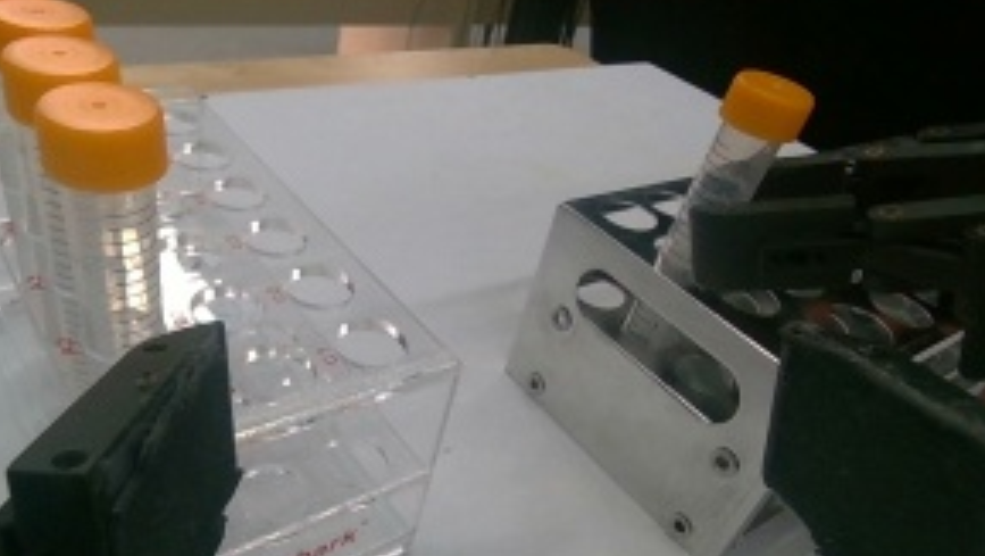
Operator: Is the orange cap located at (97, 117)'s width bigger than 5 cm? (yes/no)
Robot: No
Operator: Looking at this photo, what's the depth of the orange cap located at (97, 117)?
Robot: 12.2 cm
